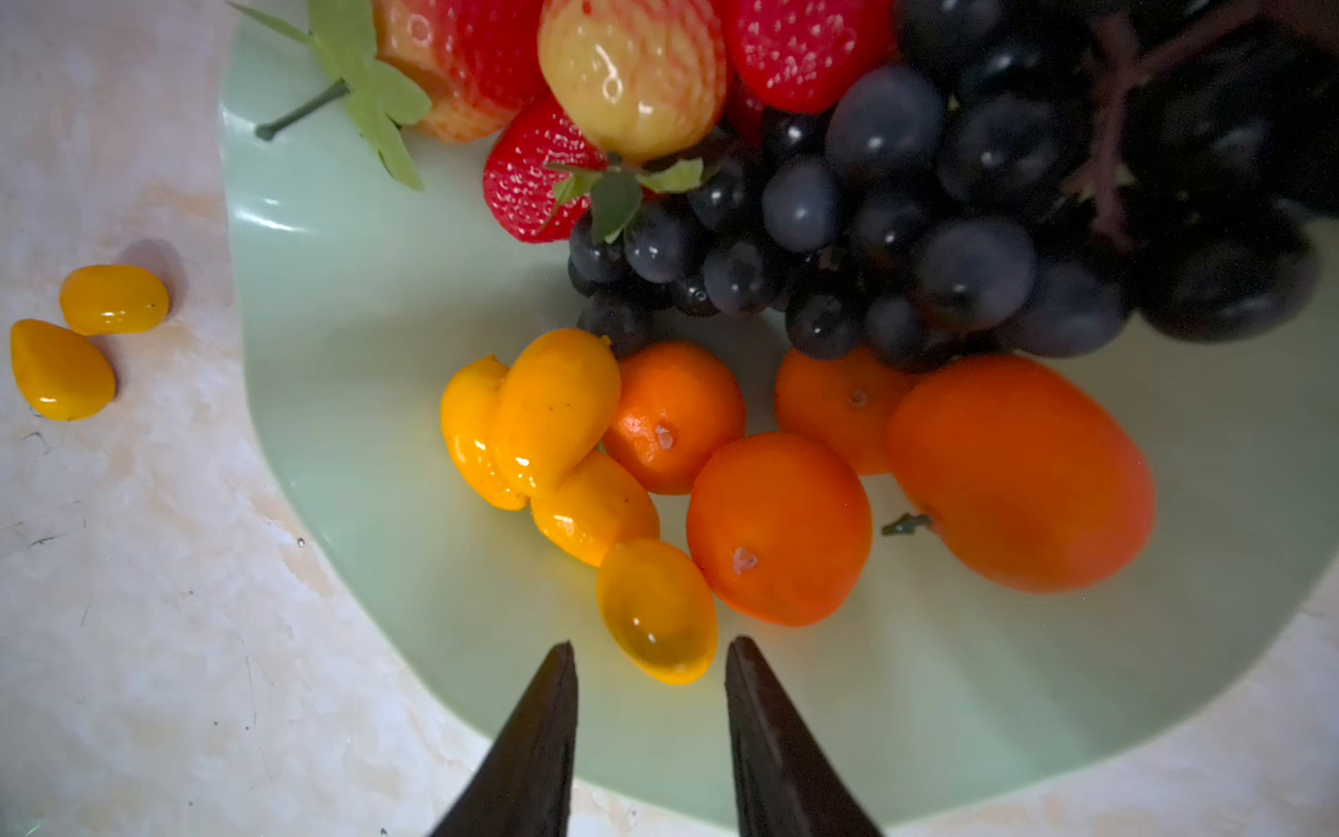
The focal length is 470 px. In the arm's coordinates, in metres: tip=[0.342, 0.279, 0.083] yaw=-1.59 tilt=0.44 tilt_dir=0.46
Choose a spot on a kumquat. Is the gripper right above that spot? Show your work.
Kumquat: at (654, 609)
Going straight down, the gripper lands at: (651, 649)
Error right in the picture: about 0.001 m
Error up in the picture: about 0.008 m
Picture right, in the arm's axes = (cos(yaw), sin(yaw)) = (cos(-1.59), sin(-1.59)) = (-0.019, -1.000)
Picture up, in the arm's axes = (-sin(yaw), cos(yaw)) = (1.000, -0.019)
Move = error right * picture right + error up * picture up = 0.001 * (-0.019, -1.000) + 0.008 * (1.000, -0.019) = (0.008, -0.001) m
Target = tip + move = (0.342, 0.279) + (0.008, -0.001) = (0.350, 0.278) m
Distance to move = sqrt(0.008^2 + (-0.001)^2) = 0.008 m
Lined up (within 0.02 m)? 0.008 < 0.02, so yes
